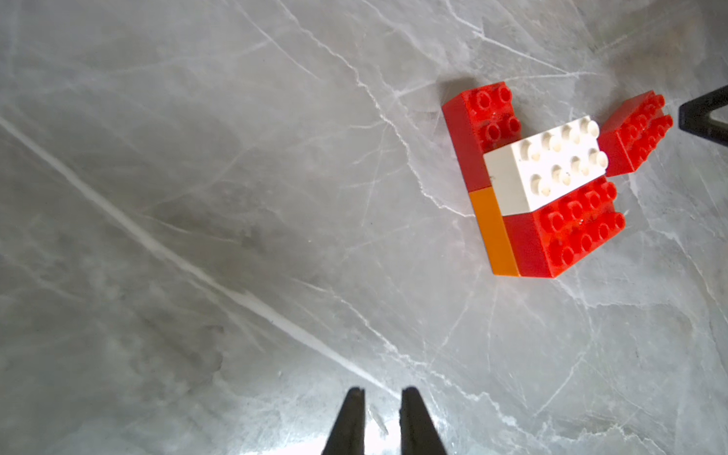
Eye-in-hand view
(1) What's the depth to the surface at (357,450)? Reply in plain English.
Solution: Depth: 7.4 centimeters.
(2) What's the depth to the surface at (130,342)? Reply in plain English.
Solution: Maybe 12.4 centimeters.
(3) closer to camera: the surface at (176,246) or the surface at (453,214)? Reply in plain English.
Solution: The surface at (176,246) is closest.
